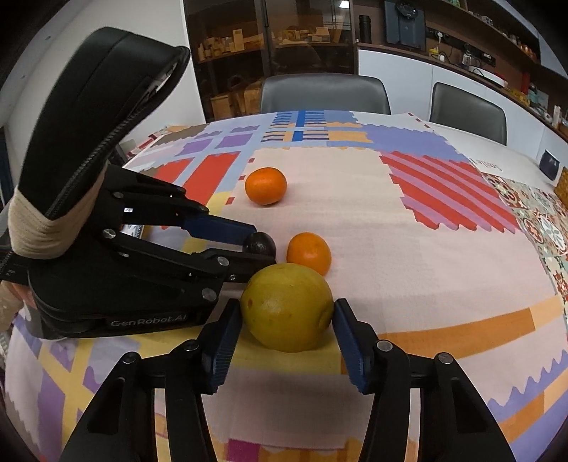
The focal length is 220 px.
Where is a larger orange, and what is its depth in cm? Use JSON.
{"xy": [265, 185], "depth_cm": 19.3}
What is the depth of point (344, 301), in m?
0.106
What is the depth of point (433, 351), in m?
0.105
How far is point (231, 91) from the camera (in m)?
1.004
